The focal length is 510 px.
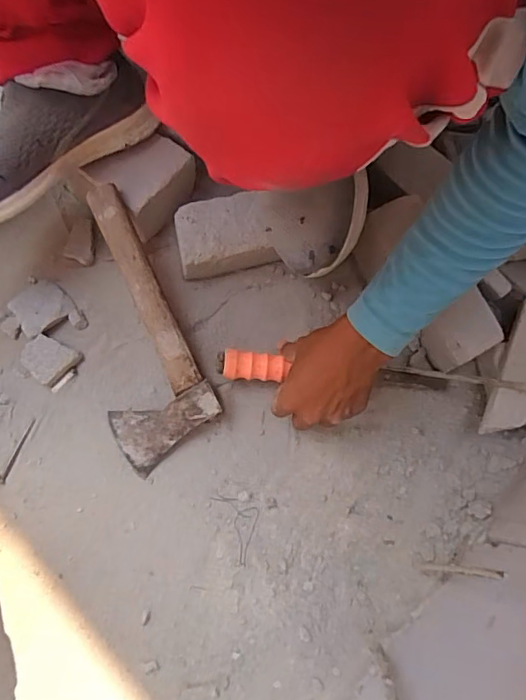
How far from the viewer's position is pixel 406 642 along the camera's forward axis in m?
0.488

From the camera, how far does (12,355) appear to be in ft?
1.982

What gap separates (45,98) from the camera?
0.495 m

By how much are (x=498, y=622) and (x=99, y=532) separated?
0.391 m

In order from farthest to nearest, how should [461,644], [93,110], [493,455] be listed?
[493,455]
[93,110]
[461,644]

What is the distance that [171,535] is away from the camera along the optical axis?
0.567 meters

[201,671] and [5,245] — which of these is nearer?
[201,671]

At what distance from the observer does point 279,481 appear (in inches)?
23.02

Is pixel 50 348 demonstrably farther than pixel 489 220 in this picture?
Yes

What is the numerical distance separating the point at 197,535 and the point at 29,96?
0.485 metres

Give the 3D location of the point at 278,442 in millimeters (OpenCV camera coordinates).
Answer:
(17, 104, 595)

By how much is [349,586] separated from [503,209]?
15.75 inches

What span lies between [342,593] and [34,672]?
1.052ft

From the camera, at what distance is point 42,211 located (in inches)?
25.47

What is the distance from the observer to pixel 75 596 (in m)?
0.550

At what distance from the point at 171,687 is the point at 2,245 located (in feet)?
1.765

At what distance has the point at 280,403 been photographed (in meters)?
0.510

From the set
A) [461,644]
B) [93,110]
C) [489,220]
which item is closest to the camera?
[489,220]

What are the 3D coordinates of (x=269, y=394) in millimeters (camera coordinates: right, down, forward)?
(7, 50, 605)

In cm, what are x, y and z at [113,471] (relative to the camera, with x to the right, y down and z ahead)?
(-16.8, 13.4, 58.1)

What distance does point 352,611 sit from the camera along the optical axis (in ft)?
1.784

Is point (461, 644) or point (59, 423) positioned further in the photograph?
point (59, 423)

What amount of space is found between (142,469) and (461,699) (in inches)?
14.00
